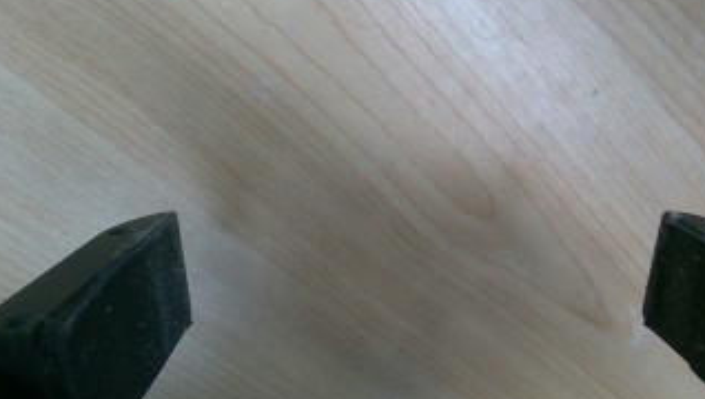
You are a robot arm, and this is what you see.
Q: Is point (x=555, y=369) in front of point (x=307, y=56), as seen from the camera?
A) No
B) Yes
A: A
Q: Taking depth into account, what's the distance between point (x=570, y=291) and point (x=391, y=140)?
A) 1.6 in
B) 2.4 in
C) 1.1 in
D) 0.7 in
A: B
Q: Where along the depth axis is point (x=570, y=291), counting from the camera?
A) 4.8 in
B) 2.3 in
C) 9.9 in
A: A
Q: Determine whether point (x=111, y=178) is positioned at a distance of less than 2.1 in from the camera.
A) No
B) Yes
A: A
